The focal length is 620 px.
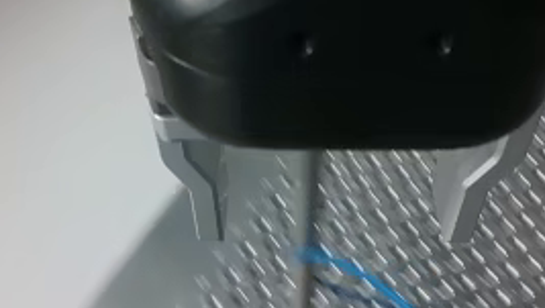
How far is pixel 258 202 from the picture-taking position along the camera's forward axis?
0.389 m

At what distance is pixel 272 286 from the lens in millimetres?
349

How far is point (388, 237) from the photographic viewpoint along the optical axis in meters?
0.371

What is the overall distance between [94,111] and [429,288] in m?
0.260

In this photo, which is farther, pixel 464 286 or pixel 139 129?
pixel 139 129

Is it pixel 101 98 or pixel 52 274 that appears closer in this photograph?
pixel 52 274

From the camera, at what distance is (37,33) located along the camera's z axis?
503mm

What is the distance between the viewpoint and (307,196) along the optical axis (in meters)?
0.240

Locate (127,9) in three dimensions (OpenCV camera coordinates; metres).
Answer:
(-0.120, -0.119, 0.528)

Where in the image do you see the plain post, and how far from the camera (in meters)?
(305, 270), 0.281 meters

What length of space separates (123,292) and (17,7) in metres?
0.294

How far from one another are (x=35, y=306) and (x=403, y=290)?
0.674 ft

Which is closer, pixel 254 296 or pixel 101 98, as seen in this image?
pixel 254 296

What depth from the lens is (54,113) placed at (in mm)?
445

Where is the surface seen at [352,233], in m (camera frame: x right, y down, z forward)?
(0.048, 0.048, 0.373)

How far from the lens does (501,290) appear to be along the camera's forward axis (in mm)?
347

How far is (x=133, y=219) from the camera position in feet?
1.255
